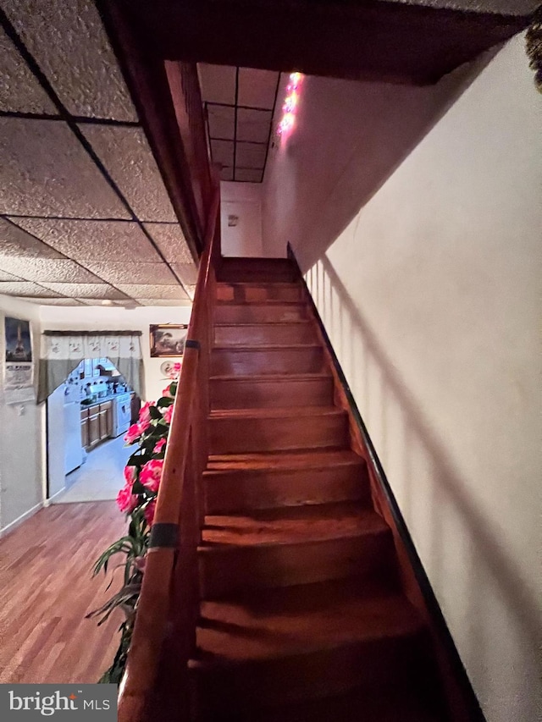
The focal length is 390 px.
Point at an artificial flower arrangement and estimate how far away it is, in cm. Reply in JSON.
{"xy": [137, 515], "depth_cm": 168.1}
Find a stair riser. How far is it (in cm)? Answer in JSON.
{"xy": [309, 677], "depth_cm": 140.5}
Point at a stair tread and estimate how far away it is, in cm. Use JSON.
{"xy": [301, 620], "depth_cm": 150.0}
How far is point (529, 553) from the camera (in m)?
1.085
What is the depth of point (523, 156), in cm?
105.1
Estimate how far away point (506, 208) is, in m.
1.107
